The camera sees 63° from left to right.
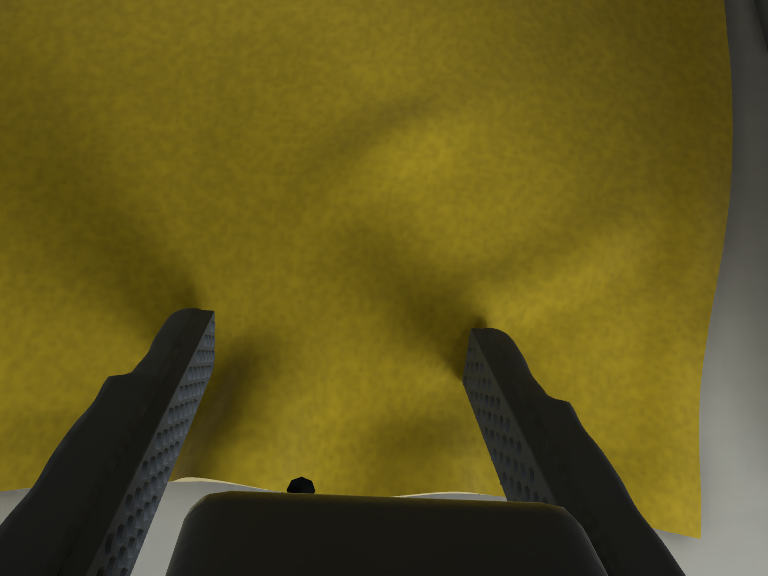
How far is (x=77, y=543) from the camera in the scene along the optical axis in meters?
0.083

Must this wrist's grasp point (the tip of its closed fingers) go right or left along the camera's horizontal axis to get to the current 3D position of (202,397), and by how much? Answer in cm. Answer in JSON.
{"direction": "left", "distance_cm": 3.7}

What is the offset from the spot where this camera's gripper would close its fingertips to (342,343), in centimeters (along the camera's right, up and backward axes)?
(0.0, 0.1, -0.3)

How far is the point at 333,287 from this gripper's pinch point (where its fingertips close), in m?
0.017

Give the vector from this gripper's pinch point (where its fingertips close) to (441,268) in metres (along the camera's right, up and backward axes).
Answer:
(0.027, 0.021, -0.010)

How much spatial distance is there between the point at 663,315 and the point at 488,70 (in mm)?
90

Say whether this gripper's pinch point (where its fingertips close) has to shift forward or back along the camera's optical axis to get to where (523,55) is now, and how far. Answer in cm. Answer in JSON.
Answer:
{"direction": "forward", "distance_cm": 2.5}

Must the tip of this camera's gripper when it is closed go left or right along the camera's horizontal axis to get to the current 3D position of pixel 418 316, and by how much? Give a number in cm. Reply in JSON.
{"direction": "right", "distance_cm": 2.1}

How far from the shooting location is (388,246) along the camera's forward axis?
177 millimetres

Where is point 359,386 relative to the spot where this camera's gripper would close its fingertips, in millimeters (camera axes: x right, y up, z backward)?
(4, -11, -2)

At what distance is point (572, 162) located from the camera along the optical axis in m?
0.188

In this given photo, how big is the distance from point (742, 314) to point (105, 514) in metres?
0.181

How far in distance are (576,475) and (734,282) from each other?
11.7 cm

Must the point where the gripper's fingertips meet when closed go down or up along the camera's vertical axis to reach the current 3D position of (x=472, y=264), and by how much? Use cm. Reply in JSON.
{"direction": "up", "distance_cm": 2.3}

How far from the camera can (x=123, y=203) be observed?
0.561 feet

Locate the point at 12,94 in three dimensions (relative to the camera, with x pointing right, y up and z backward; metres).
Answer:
(-0.103, 0.054, -0.173)

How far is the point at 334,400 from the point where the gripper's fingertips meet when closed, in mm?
15

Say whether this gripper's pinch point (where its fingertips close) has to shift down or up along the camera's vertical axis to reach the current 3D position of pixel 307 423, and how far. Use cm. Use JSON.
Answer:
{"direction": "down", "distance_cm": 2.0}

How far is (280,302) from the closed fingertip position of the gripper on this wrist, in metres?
0.021

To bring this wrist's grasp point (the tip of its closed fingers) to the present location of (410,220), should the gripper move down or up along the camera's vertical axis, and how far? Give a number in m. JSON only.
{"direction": "up", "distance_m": 0.035}
